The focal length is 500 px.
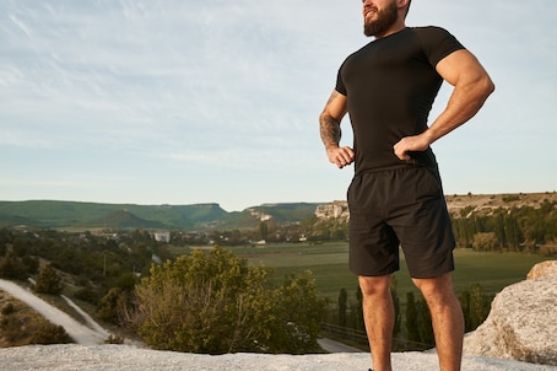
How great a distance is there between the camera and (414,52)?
3296 mm

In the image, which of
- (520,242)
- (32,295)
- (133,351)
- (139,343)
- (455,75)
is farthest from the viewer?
(520,242)

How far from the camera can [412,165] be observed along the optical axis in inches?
129

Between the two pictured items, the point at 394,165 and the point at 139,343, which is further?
the point at 139,343

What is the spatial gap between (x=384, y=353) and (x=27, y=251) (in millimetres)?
64934

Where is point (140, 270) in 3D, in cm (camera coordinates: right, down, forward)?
(-2214, 1370, 7962)

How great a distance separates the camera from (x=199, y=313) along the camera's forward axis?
74.8 feet

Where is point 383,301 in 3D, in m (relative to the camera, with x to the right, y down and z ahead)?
(0.75, 0.83, 3.54)

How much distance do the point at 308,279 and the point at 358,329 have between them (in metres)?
11.3

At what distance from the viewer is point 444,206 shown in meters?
3.27

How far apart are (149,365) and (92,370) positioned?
2.86 feet

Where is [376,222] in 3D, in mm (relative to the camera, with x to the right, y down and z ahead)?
(668, 256, 3389)

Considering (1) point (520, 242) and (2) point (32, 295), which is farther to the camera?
(1) point (520, 242)

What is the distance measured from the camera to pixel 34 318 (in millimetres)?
32696

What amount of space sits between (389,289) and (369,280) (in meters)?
0.15

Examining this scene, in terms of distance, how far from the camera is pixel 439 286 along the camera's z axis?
3143mm

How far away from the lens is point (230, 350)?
73.8 feet

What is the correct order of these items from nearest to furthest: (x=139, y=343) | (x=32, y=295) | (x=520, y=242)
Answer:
(x=139, y=343), (x=32, y=295), (x=520, y=242)

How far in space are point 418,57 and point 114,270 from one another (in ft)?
210

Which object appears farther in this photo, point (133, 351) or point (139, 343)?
point (139, 343)

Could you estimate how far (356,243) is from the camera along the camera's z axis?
352cm

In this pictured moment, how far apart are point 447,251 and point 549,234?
74.4m

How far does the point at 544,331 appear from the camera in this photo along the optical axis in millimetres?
9356
